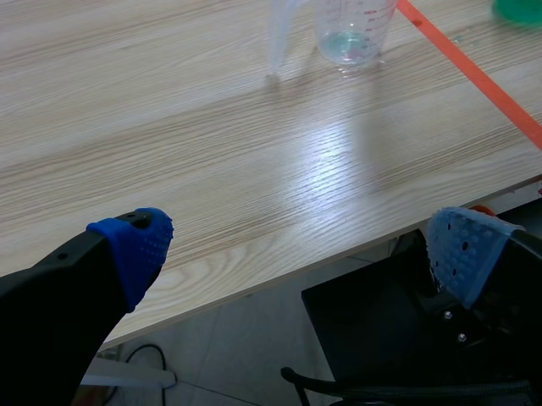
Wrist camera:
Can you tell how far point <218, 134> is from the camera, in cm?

32.4

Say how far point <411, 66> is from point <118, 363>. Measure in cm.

72.7

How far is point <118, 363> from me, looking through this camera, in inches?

26.3

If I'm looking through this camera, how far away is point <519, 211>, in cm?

48.2

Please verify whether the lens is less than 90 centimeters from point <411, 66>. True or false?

True.

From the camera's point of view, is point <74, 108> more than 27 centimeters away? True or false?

True.

